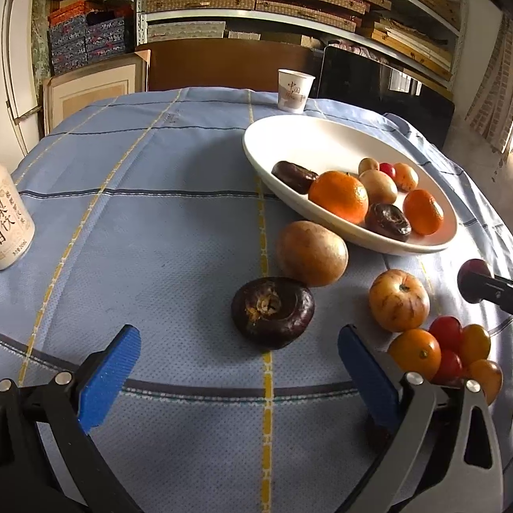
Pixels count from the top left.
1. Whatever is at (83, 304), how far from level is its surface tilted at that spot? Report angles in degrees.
0
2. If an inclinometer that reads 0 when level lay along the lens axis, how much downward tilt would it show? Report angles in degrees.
50
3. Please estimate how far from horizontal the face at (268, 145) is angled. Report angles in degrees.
41
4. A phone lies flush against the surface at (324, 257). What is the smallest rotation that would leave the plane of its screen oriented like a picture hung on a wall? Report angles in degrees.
50
